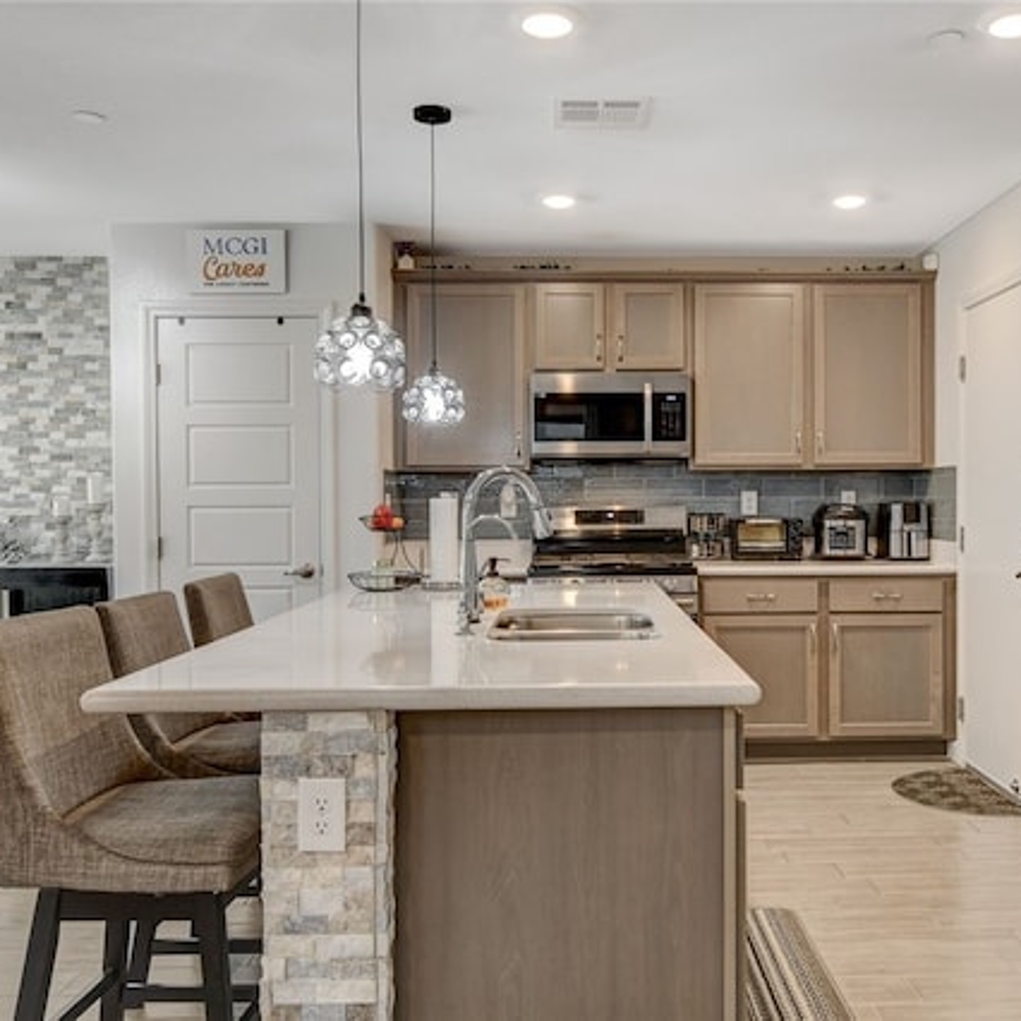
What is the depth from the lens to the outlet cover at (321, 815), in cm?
174.4
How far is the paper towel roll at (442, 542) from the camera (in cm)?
361.1
